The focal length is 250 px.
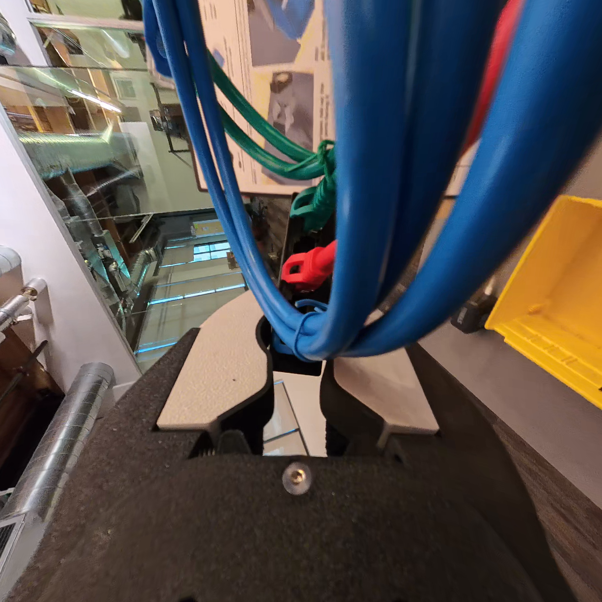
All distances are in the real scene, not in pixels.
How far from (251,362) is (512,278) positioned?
17.31 inches

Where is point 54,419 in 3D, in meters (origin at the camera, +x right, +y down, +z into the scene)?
(-2.153, 1.030, 2.203)

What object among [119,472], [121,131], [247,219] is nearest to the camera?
[119,472]

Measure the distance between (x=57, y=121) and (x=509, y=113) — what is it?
17.477 feet

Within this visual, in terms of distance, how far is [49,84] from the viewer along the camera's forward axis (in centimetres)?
220.0

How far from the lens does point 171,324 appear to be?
15.260ft

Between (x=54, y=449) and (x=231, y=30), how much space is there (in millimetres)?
2904

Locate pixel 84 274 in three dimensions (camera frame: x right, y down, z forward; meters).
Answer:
(-1.984, -0.240, 2.315)

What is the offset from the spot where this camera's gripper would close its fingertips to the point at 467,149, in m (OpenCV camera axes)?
(0.027, -0.015, -0.105)

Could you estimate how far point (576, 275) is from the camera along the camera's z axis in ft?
1.245

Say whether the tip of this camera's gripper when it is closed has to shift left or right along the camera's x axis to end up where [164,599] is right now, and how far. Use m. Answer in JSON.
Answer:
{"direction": "left", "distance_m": 0.019}

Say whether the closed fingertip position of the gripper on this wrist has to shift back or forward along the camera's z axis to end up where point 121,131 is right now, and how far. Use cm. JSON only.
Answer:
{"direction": "forward", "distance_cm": 452.4}

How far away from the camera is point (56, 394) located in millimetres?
2809

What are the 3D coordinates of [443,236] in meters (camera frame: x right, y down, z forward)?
(0.021, -0.009, 0.037)

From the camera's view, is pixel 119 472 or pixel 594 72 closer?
pixel 594 72

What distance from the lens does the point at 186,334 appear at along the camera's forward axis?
0.297 feet

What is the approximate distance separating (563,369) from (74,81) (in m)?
4.397

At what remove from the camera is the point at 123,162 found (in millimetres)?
4936

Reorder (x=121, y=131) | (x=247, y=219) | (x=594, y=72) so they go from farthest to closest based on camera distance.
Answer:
(x=121, y=131) → (x=247, y=219) → (x=594, y=72)

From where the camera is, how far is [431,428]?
0.206 feet

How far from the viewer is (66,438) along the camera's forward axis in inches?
81.70

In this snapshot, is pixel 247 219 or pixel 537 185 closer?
pixel 537 185

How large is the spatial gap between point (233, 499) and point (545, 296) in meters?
0.563

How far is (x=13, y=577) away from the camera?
137.8 cm

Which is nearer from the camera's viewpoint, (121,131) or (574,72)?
(574,72)

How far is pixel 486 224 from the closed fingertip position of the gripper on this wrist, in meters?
0.114

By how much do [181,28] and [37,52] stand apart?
4050mm
